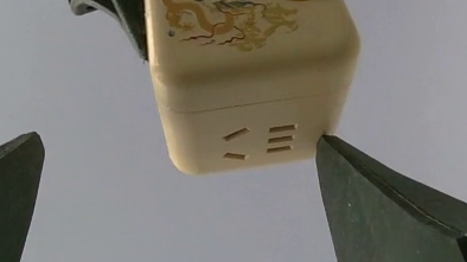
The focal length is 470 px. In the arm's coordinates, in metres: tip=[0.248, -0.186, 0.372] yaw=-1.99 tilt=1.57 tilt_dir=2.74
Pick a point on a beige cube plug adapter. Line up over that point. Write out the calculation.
Beige cube plug adapter: at (253, 38)
Going straight down, the gripper lands at: (222, 141)
Offset right in the image ≈ -0.037 m (measured in the arm's xy plane; from this camera angle, the point appears right of the landing spot)
Offset up in the image ≈ -0.005 m (measured in the arm's xy plane; from this camera angle, the point appears above the landing spot)
Image right, in the arm's axes = (cos(yaw), sin(yaw)) = (cos(-1.99), sin(-1.99)) = (-0.407, -0.913)
Image up, in the arm's axes = (-sin(yaw), cos(yaw)) = (0.913, -0.407)
Move = offset right × image right + offset up × image up = -0.037 × (-0.407, -0.913) + (-0.005) × (0.913, -0.407) = (0.010, 0.036) m
New position = tip + move = (0.248, -0.186) + (0.010, 0.036) = (0.258, -0.150) m
Distance to move = √(0.010² + 0.036²) = 0.037 m
Lined up before the move (within 0.02 m)? 0.037 ≥ 0.02, so no
